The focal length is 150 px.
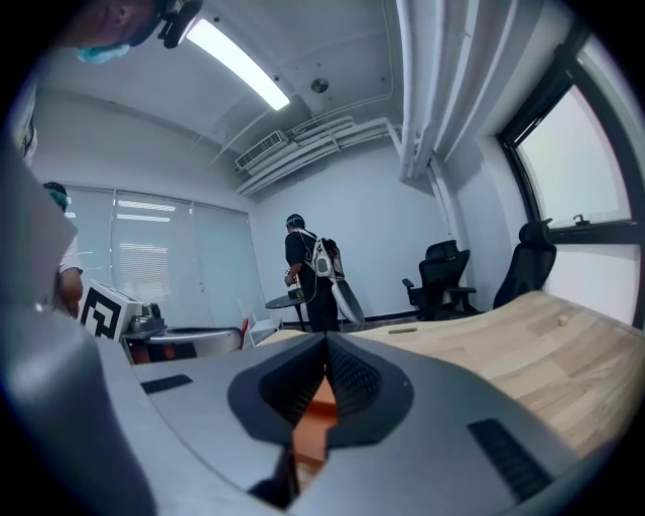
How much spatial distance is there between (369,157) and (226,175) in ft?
8.289

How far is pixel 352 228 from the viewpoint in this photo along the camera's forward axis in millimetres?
2217

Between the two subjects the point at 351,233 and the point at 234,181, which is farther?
the point at 234,181

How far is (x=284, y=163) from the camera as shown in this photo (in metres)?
2.141

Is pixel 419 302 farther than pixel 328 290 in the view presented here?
Yes

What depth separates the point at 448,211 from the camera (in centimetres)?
134.1

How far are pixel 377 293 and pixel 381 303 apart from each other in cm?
16.2

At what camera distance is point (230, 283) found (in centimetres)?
212.3

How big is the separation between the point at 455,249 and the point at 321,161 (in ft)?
7.828

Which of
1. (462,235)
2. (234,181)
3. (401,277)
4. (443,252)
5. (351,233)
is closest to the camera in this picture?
(443,252)

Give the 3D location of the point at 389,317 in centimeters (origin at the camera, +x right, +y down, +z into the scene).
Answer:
(94.0, 87.0, 201.9)

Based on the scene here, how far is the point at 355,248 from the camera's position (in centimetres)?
220.4

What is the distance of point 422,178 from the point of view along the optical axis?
1.817 metres

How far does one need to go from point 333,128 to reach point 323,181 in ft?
2.777

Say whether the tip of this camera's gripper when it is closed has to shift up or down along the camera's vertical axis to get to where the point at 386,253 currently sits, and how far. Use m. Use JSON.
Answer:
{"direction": "up", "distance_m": 0.115}

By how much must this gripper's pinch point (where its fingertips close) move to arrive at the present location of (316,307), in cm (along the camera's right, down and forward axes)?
(-5.7, 37.4, 115.1)

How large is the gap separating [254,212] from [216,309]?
194.8 cm

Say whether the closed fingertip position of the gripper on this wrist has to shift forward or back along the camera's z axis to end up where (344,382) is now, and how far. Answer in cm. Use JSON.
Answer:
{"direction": "back", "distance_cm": 2.7}

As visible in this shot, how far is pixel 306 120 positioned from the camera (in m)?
1.929

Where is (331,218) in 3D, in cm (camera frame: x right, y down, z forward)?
(10.2, -62.1, 233.0)

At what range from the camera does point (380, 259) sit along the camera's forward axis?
2.077 m

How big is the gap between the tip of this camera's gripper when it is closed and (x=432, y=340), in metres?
0.546

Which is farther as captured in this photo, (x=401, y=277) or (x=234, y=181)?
(x=234, y=181)

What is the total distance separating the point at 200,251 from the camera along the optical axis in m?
1.792

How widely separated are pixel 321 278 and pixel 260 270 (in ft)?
6.207

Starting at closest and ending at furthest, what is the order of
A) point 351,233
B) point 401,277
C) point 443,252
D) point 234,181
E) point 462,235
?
point 443,252 → point 462,235 → point 401,277 → point 351,233 → point 234,181

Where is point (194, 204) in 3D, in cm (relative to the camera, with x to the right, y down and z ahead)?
(-193.0, -79.7, 177.3)
